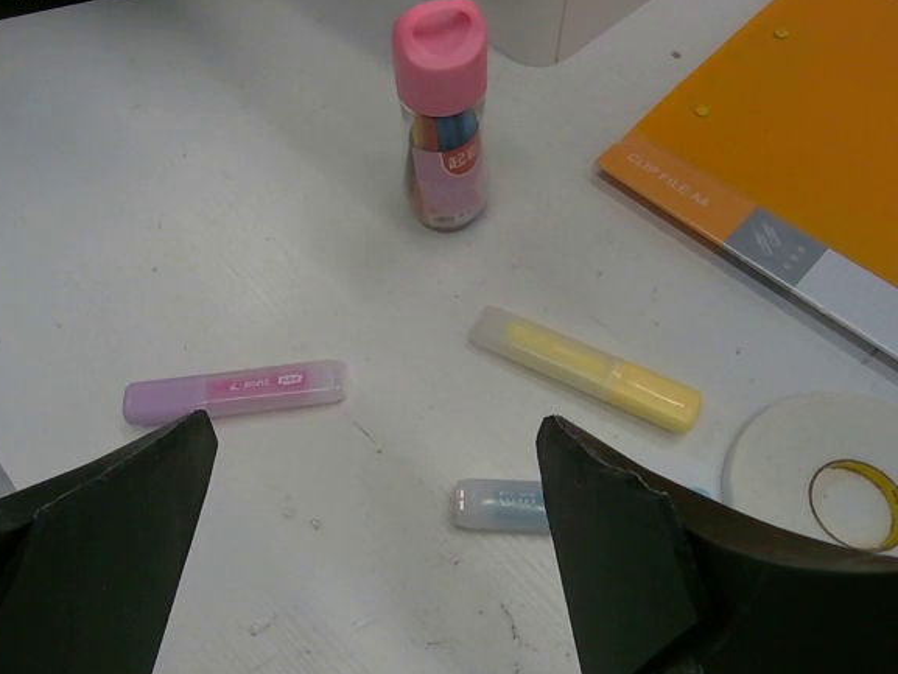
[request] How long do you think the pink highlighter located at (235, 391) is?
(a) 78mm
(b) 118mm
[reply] b
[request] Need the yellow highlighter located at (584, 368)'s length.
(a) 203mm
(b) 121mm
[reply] b
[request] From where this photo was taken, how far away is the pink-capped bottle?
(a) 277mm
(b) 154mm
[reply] a
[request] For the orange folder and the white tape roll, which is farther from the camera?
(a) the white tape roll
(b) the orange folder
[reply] b
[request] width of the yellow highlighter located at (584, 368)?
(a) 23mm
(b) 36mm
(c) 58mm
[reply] a
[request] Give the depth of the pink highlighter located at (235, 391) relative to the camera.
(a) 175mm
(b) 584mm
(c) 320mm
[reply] c
